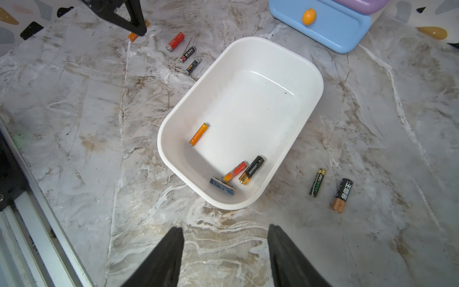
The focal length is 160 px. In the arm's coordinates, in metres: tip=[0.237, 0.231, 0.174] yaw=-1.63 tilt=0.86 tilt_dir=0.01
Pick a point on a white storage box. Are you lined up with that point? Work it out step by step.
White storage box: pixel (248, 99)
Going straight down, the gripper lands at: (235, 221)
Offset right in the image ≈ 0.026 m
Offset up in the image ≈ 0.197 m
Image right, in the arm's axes = (cos(yaw), sin(yaw)) = (cos(-1.63), sin(-1.63)) = (-0.059, -0.998)
Image up, in the arm's axes = (-sin(yaw), cos(yaw)) = (0.998, -0.059)
Move = offset right · image right + offset up · image up = 0.026 · (-0.059, -0.998) + 0.197 · (0.998, -0.059) = (0.195, -0.038) m
Target = tip + move = (0.237, 0.231) + (0.195, -0.038) = (0.432, 0.193) m
Length of the move = √(0.195² + (-0.038)²) = 0.199 m
Lined up (within 0.02 m)? 0.199 ≥ 0.02, so no
